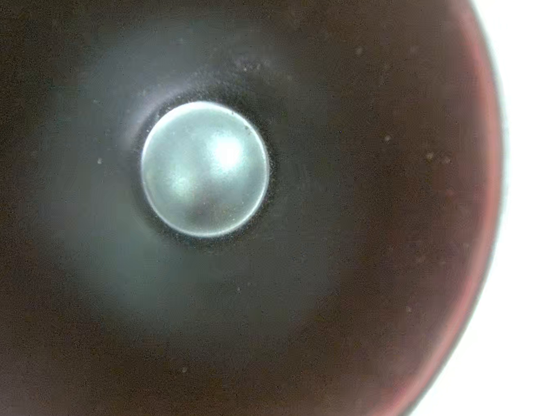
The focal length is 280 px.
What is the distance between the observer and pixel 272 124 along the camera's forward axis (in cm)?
12.4

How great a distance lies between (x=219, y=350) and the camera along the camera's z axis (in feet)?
0.267

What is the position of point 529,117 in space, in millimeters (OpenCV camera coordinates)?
(151, -51, 175)

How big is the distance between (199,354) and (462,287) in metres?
0.068

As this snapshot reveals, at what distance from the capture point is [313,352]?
69 mm

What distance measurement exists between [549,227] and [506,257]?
3.3 cm

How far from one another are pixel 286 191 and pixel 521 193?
0.151 meters

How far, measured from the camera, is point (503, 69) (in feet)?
0.544

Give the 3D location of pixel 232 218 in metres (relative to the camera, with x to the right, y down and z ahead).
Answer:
(-0.024, 0.005, 0.141)

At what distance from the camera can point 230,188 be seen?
0.455 feet

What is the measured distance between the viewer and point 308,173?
115 mm

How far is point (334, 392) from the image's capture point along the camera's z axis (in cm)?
5.9

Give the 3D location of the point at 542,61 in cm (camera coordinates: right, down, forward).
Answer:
(15.7, -8.2, 17.3)

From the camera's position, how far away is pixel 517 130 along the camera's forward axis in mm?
174

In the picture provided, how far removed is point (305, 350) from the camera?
0.233ft
